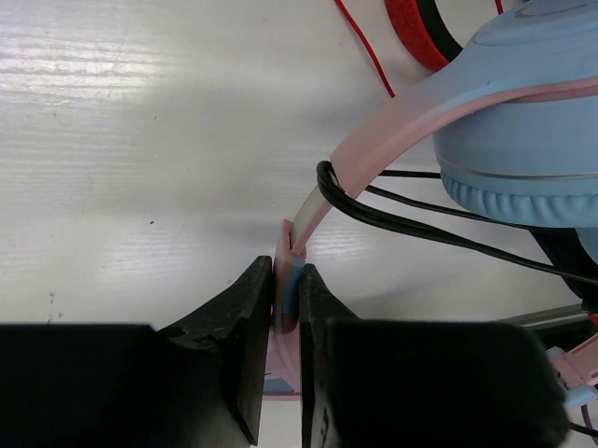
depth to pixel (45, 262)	9 in
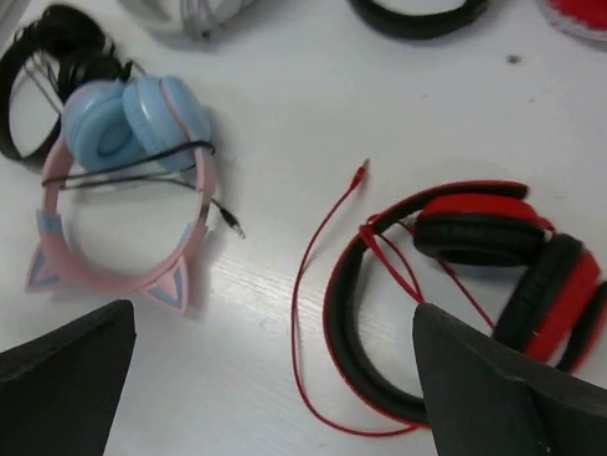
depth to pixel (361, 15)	18 in
